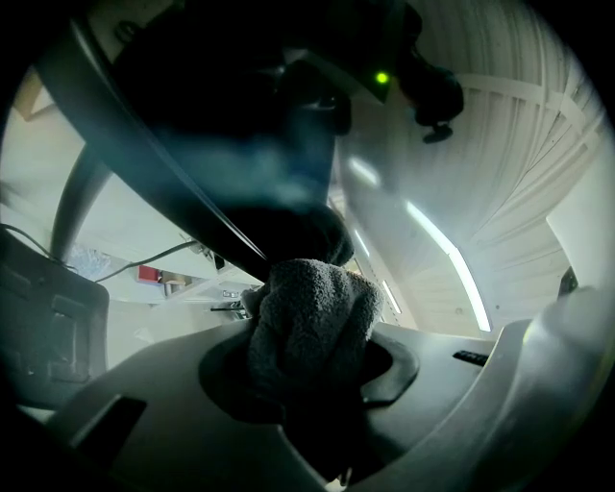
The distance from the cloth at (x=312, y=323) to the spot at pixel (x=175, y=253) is 23.5 inches.
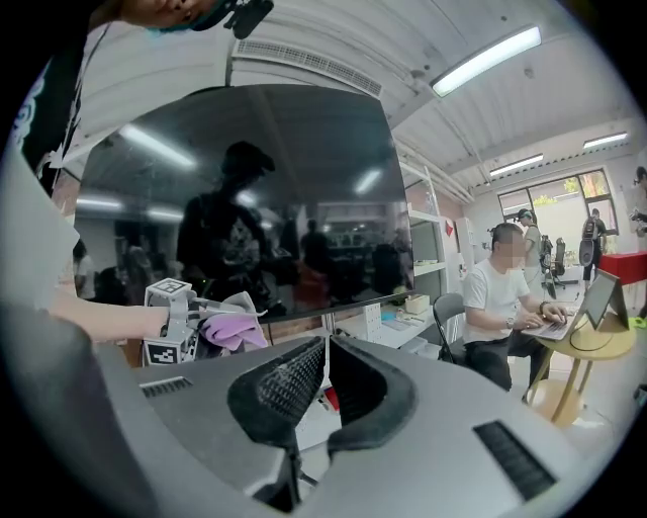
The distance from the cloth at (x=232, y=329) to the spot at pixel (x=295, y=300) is 5.7 inches.
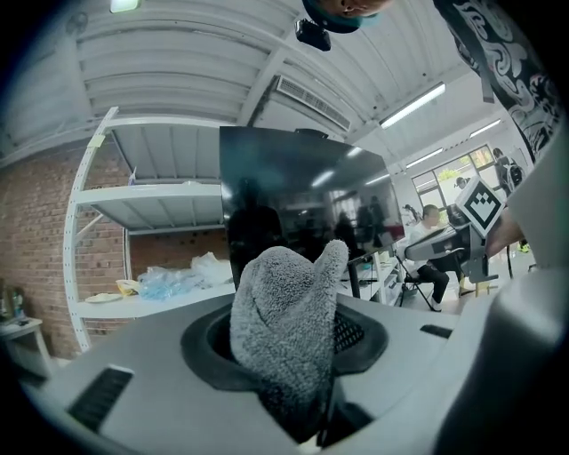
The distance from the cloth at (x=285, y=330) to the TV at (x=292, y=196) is 20.2 inches.
